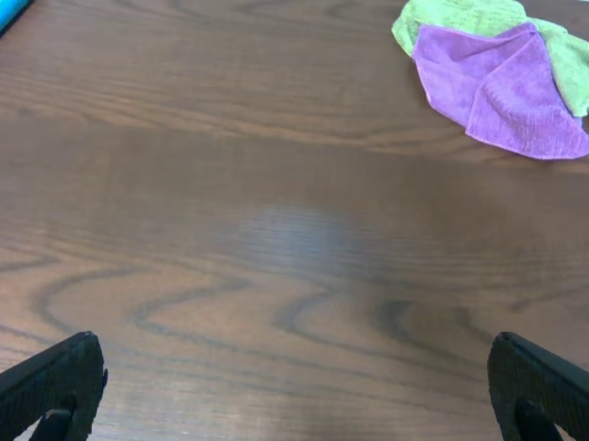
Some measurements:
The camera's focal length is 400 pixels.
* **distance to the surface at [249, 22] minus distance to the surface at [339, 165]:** 11.5 centimeters
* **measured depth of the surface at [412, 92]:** 52.3 centimeters
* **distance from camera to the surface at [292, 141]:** 47.8 centimeters
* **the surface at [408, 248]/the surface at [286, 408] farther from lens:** the surface at [408, 248]
